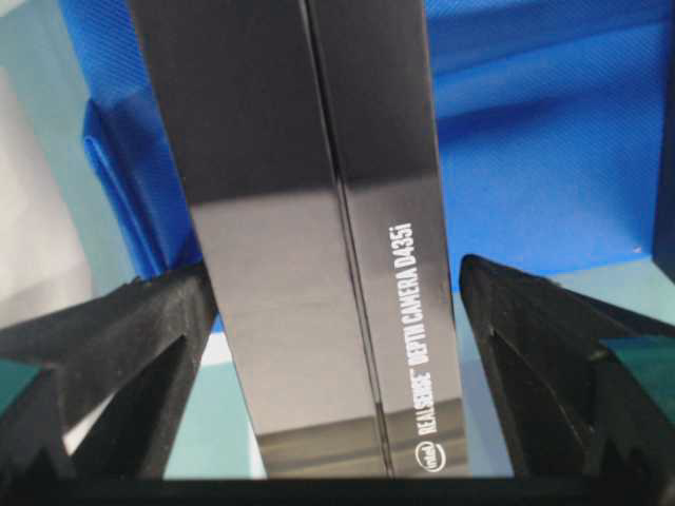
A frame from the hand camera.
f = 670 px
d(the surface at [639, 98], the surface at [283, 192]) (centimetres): 15.1
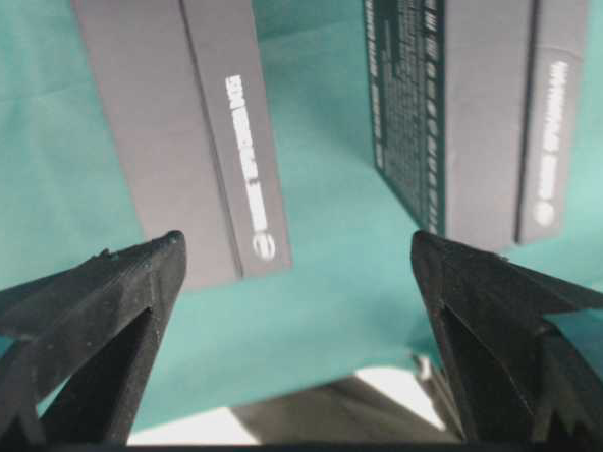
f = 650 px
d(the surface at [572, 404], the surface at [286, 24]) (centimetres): 24.1
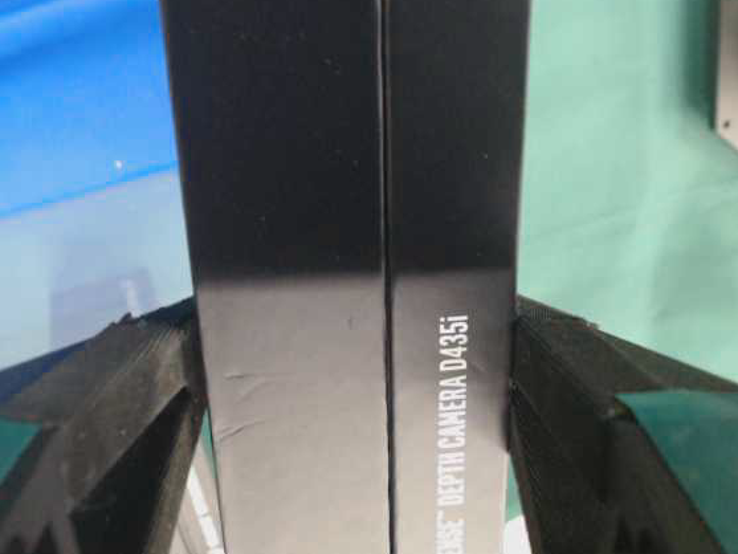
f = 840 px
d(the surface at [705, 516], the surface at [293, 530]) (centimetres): 8.5
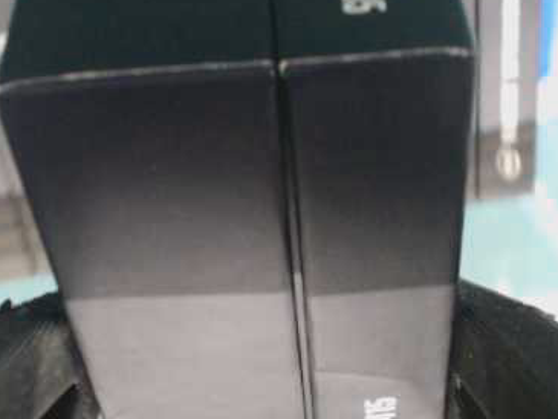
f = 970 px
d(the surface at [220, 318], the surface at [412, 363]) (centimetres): 2.9
